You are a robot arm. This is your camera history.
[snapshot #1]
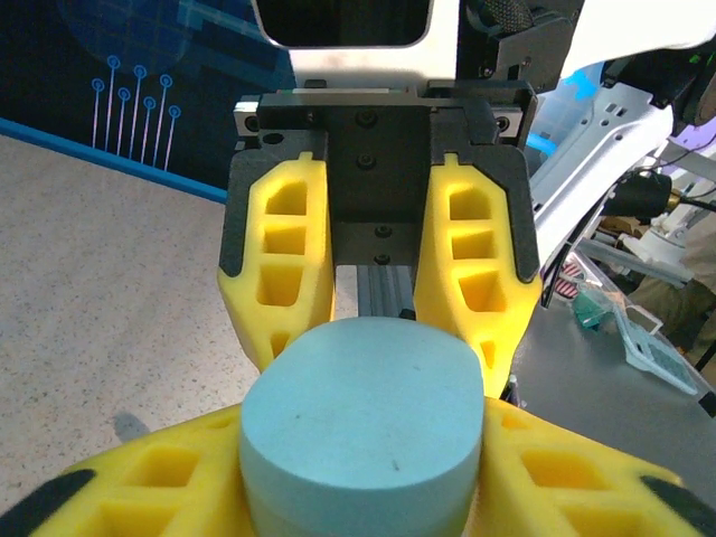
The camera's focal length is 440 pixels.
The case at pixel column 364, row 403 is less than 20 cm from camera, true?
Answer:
Yes
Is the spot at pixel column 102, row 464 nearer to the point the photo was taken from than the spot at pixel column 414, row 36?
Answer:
Yes
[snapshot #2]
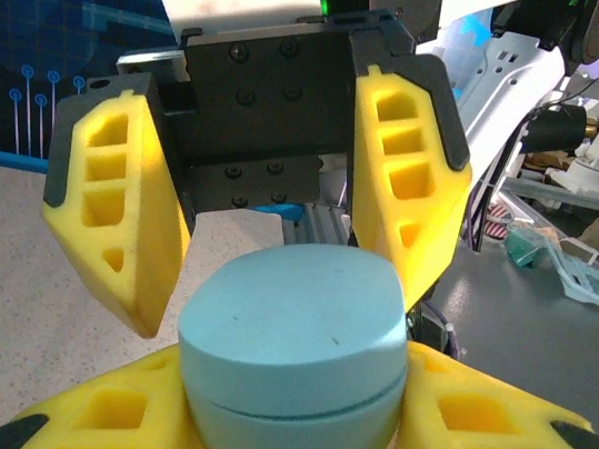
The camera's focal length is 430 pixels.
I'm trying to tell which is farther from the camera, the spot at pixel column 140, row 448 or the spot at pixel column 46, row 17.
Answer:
The spot at pixel column 46, row 17
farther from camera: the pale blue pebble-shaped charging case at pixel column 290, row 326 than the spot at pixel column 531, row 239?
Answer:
No
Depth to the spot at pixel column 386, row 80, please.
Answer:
About 11.9 cm
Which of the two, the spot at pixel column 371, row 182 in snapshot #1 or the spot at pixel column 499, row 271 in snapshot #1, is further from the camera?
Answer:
The spot at pixel column 371, row 182 in snapshot #1
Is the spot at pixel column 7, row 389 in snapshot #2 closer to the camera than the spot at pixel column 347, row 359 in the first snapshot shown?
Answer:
No
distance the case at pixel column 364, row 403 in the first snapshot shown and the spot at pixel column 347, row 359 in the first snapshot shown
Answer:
About 1.2 cm
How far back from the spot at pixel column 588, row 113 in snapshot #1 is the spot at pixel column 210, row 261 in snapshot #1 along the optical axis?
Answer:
About 13.1 cm
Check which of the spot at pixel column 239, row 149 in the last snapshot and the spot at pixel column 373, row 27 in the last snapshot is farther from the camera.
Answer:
The spot at pixel column 239, row 149 in the last snapshot
